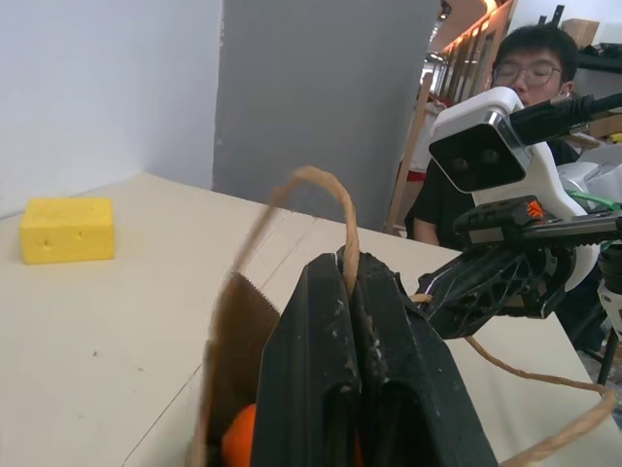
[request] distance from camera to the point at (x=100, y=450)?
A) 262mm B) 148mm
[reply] A)
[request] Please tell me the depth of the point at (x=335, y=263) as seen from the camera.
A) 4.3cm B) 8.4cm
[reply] B)
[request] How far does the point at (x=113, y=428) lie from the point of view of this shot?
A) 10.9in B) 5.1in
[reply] A)
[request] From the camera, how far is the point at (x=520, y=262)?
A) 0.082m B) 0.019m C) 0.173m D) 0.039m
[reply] C)
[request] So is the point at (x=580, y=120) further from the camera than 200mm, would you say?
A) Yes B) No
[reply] B)
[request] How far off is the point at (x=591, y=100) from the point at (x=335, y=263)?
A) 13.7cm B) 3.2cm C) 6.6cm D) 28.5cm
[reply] A)
